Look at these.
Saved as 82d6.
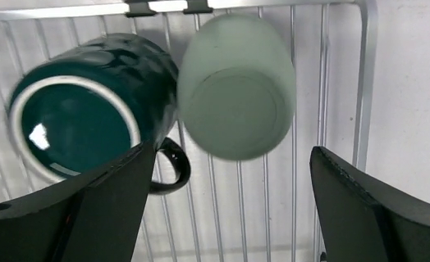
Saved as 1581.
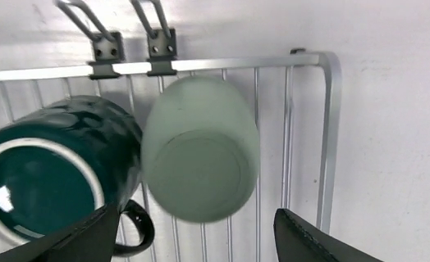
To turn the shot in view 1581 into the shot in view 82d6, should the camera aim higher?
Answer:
no
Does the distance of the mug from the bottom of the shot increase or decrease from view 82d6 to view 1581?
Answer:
decrease
